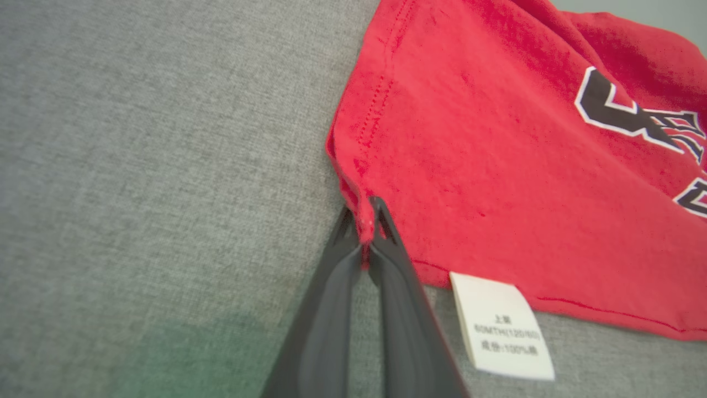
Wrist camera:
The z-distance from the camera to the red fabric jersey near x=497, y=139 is 139 millimeters.
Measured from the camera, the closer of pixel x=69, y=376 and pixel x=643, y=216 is pixel x=69, y=376.
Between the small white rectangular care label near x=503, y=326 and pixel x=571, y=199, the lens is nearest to the small white rectangular care label near x=503, y=326.
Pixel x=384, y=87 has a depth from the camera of 126 millimeters.
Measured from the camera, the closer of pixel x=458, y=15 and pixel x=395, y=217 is pixel x=395, y=217.
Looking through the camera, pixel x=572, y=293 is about 116 millimeters away.
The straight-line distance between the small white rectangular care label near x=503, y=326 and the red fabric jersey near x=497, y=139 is 92 millimeters.
